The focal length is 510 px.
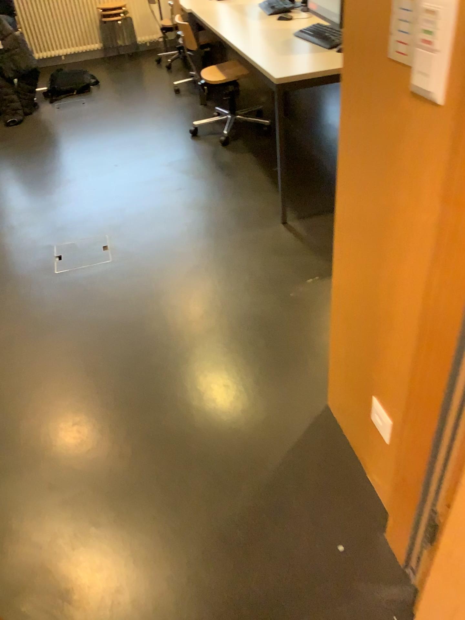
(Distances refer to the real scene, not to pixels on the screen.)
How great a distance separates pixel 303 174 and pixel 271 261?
0.96 metres

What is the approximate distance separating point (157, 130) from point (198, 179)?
1.07m

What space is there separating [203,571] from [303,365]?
80 cm

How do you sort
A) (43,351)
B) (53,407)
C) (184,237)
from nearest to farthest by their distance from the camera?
1. (53,407)
2. (43,351)
3. (184,237)

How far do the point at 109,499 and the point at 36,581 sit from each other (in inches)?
10.9

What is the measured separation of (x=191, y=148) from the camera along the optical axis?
12.2 feet

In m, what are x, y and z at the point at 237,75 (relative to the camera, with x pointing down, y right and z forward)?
(-1.63, 0.04, 3.68)

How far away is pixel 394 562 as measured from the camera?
1.31 metres

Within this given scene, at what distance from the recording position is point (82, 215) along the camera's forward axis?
3.02m

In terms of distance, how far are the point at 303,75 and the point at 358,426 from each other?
1.66 meters

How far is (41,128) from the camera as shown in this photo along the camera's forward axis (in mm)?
4410

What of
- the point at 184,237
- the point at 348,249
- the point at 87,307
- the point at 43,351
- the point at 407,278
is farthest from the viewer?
the point at 184,237

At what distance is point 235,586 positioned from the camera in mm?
1312

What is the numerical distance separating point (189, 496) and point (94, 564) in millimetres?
309

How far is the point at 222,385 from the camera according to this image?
1.87 metres

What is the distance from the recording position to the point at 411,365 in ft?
3.30

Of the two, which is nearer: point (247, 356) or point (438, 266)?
point (438, 266)

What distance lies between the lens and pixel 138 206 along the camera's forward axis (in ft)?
10.0

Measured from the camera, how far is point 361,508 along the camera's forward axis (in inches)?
56.9

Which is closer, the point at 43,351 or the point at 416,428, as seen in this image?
the point at 416,428

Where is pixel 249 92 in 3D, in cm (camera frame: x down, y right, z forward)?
(-178, 15, 432)

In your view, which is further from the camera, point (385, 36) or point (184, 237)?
point (184, 237)

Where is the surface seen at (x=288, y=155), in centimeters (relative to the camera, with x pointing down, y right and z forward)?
(-99, 38, 343)
